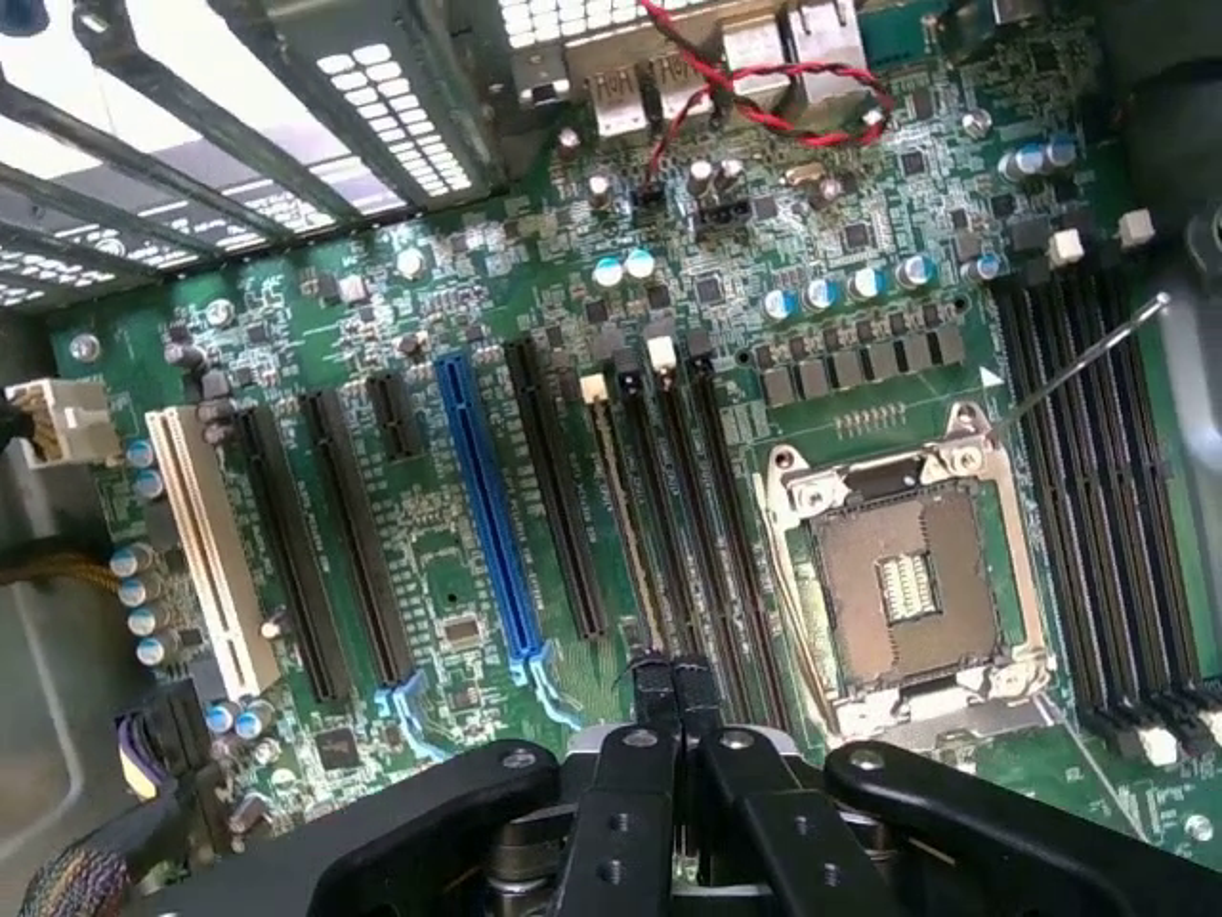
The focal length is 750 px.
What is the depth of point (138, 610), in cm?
21.8
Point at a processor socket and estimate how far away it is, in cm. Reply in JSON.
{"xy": [907, 583], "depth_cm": 22.7}
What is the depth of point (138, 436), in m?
0.221
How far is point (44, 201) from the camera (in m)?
0.152
